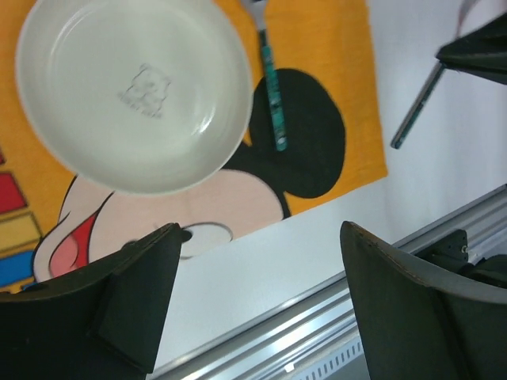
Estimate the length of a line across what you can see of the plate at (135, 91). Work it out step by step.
True span ≈ 19.8 cm
Edges: (20, 96), (252, 96)
Span in the image = 252 - 20 = 232 px
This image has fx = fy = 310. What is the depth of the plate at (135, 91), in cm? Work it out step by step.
Depth = focal length · true span / span in the image = 310 · 19.8 / 232 = 26.5 cm
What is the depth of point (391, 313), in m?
0.09
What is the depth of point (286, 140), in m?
0.37
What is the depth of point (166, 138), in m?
0.31
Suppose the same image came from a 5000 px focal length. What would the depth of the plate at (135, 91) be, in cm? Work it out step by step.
Depth = focal length · true span / span in the image = 5000 · 19.8 / 232 = 426.7 cm
